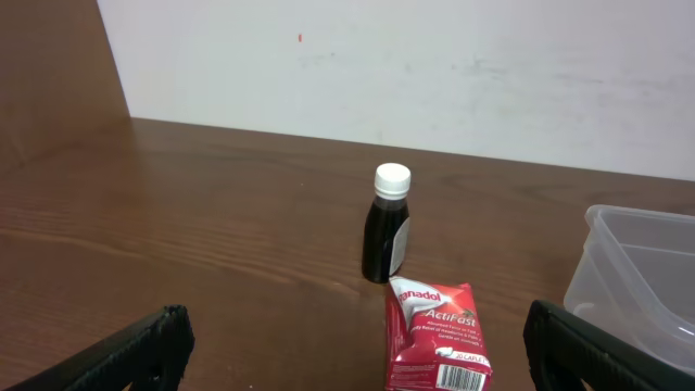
Estimate how far the red packet at (437, 335) lies from the spot at (555, 205) in the physical scene.
(a) 328 mm
(b) 1311 mm
(c) 656 mm
(d) 164 mm
=> a
What's the depth to the spot at (603, 152)?
(a) 558 mm
(b) 378 mm
=> a
What's the z-distance of the white cap at (393, 180) from the camera?
(a) 291 mm
(b) 133 mm
(c) 28 mm
(d) 61 mm
=> a
Checking: how far is the white cap at (393, 180) from the spot at (603, 152)?
(a) 459 mm
(b) 239 mm
(c) 124 mm
(d) 65 mm
=> a
What's farther from the viewpoint: the red packet at (437, 335) or the spot at (584, 48)?
(a) the red packet at (437, 335)
(b) the spot at (584, 48)
=> b
If I drew a straight line from the spot at (138, 171) to the spot at (584, 48), how long would it be?
(a) 1393 mm
(b) 2017 mm
(c) 962 mm
(d) 664 mm
=> d
What's the distance to the spot at (555, 205) from the camera position?
(a) 475 mm
(b) 230 mm
(c) 981 mm
=> a
What is the Euclidean distance between the spot at (135, 373) and the spot at (373, 194)?
(a) 204 mm
(b) 855 mm
(c) 100 mm
(d) 417 mm
=> d
